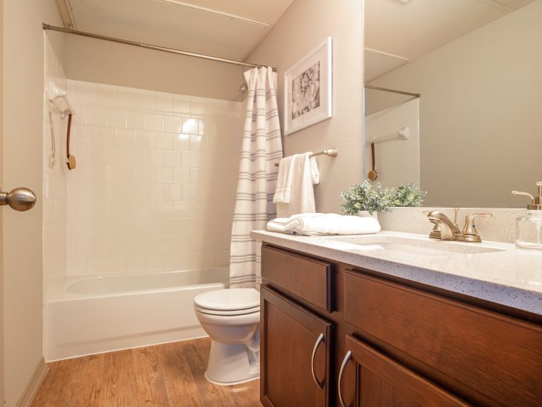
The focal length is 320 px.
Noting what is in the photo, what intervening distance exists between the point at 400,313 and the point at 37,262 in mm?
1819

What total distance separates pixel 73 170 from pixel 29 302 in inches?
50.5

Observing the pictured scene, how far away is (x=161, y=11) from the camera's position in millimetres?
2264

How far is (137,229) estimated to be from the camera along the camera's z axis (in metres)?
2.72

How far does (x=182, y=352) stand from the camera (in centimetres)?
205

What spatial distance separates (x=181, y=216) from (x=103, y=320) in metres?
1.09

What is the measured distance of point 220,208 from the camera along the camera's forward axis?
302cm

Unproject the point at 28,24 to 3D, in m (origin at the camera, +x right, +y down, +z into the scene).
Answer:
(-1.17, -0.86, 1.54)

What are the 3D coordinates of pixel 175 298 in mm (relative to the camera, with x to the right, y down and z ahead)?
(-649, 647, 2195)

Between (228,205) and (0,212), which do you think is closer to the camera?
(0,212)

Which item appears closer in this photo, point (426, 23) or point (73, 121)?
point (426, 23)

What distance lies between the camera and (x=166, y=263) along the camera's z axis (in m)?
2.82

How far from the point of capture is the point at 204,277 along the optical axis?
9.50 feet

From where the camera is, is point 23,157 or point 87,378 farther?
point 87,378

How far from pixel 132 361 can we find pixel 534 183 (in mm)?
2106

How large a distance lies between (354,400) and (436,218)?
2.08ft

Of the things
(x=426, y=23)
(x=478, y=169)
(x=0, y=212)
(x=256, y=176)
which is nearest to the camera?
(x=0, y=212)

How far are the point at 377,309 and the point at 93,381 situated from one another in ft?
5.57

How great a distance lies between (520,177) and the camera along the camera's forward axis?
3.21 ft

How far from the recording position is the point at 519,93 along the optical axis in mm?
976

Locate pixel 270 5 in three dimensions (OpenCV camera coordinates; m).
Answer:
(-0.01, -1.34, 2.19)

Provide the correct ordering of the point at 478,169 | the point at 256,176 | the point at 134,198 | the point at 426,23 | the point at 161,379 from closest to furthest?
the point at 478,169 → the point at 426,23 → the point at 161,379 → the point at 256,176 → the point at 134,198

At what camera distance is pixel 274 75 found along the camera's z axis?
7.53 feet
